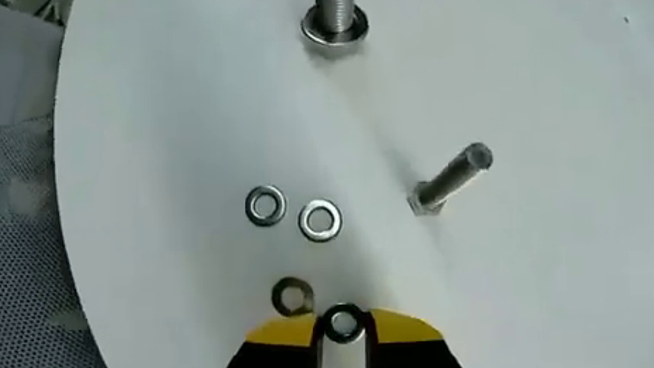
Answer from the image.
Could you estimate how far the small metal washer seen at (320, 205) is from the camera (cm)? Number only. 13.6
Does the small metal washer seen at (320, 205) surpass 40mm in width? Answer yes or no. no
